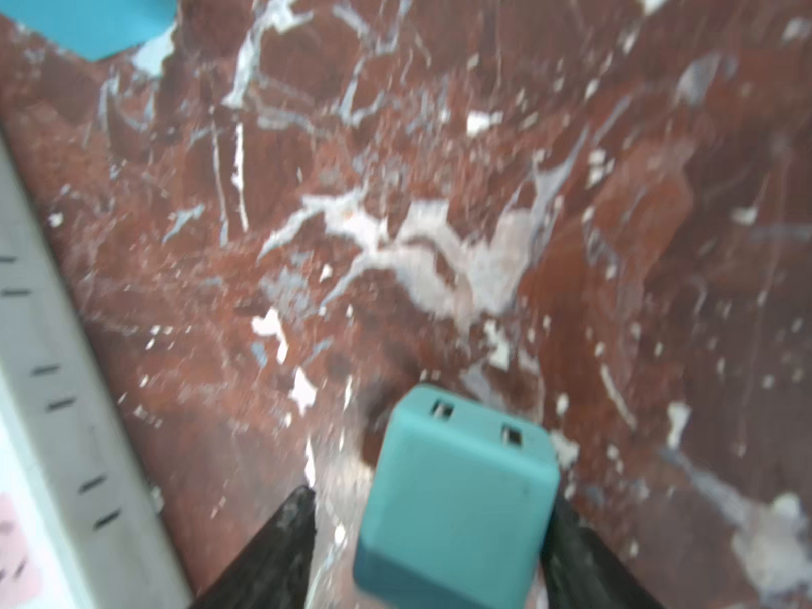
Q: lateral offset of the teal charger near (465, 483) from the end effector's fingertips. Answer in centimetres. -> 1.1 cm right
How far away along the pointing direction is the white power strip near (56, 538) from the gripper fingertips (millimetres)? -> 7 mm
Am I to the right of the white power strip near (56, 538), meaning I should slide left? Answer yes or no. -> Yes
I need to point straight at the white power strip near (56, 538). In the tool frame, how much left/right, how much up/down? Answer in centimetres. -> 11.7 cm left, then 2.5 cm down
